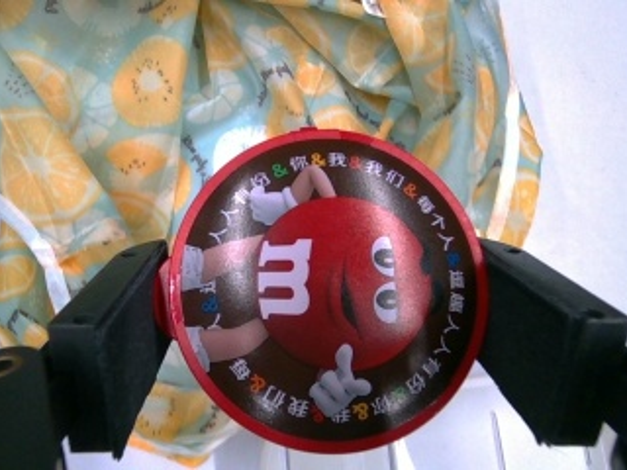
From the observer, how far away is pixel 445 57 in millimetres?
226

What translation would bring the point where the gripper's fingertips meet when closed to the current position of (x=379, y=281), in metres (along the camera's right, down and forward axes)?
(0.013, 0.001, -0.027)

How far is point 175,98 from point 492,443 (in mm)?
251

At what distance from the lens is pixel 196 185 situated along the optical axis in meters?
0.23

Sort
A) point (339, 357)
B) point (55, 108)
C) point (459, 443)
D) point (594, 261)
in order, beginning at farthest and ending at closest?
point (594, 261) > point (459, 443) > point (55, 108) > point (339, 357)

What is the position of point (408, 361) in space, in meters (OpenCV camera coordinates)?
(0.019, 0.025, 0.086)

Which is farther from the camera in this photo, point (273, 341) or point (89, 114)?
point (89, 114)

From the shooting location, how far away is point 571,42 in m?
0.32

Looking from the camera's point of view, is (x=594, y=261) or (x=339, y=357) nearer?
(x=339, y=357)

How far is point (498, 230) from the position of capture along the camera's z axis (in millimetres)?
233

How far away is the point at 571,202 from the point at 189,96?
24.8 centimetres

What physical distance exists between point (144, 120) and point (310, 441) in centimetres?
17.9

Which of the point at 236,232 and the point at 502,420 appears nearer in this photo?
the point at 236,232

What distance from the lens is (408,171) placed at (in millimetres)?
87

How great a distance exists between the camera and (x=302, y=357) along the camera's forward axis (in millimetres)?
84

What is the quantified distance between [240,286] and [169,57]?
0.17 m

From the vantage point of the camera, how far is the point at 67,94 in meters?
0.20

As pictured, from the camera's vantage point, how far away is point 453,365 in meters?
0.09

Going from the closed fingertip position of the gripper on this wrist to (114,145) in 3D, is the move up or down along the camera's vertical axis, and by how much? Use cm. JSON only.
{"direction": "up", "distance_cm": 5.4}

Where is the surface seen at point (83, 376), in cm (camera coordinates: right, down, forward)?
(-3.6, 2.2, 6.3)

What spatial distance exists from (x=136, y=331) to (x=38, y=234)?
0.12 metres

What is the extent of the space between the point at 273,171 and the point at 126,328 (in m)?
0.04

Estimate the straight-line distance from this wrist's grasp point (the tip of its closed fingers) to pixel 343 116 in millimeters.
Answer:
159

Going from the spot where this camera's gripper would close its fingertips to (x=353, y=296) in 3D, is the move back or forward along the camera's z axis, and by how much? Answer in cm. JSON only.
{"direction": "back", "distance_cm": 2.8}

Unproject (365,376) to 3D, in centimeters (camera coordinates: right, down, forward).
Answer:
(1.0, 2.8, 8.5)

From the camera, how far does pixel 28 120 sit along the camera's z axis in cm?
16.8

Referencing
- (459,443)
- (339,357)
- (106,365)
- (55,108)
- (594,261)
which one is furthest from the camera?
(594,261)
